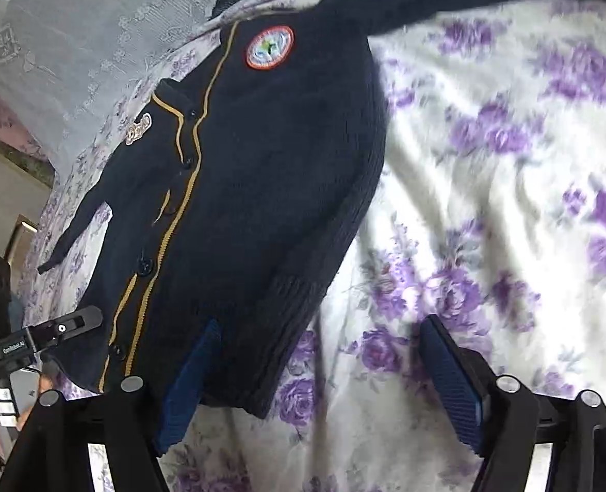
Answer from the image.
From this vantage point, how far off is pixel (561, 111)? A rough figure will do. Tell me briefly.
Answer:
Depth: 8cm.
From this vantage point, how far off is pixel (240, 203)? A rough figure will do. Tell me briefly.
Answer:
Depth: 16cm.
From this vantage point, how far off is pixel (271, 10)? A rough figure will do. Tell me briefly.
Answer:
Depth: 31cm.
From this vantage point, how far off is pixel (447, 318)? A rough figure will do. Tell me briefly.
Answer:
Depth: 9cm.
From this vantage point, how far off is pixel (115, 470)? A rough figure will do. Tell me briefly.
Answer:
Depth: 4cm.
From this vantage point, how far off is pixel (525, 196)? A rough figure will do. Tell me briefly.
Answer:
Depth: 8cm.
camera to pixel (547, 204) distance pls
A rough figure will do. Tell me briefly.
Answer:
I'd estimate 8cm.
